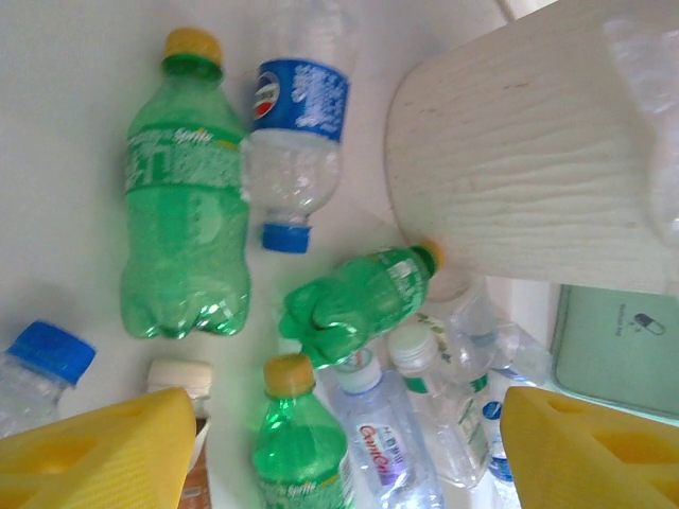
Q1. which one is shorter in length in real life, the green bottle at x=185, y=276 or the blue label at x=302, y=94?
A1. The blue label

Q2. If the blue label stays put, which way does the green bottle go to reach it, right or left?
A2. Right

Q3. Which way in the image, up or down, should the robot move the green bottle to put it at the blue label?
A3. Up

